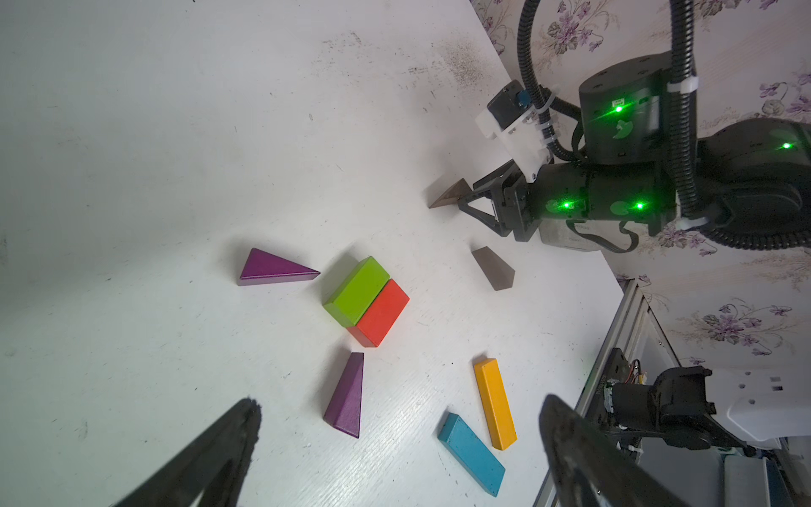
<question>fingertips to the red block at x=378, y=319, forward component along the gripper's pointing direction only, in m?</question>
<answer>That'd be 0.15 meters.</answer>
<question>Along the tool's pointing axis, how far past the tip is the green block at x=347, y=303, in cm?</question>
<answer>Approximately 15 centimeters.</answer>
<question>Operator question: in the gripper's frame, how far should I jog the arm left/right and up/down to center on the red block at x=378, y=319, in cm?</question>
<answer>To center the red block at x=378, y=319 on the tool axis, the gripper moves 2 centimeters to the left and 9 centimeters down.</answer>
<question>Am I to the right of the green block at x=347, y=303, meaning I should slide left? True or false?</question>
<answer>True.</answer>
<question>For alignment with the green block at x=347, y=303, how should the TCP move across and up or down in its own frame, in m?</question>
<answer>Move 0.05 meters to the left and 0.07 meters down.</answer>
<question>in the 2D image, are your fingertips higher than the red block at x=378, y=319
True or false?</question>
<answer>False.</answer>
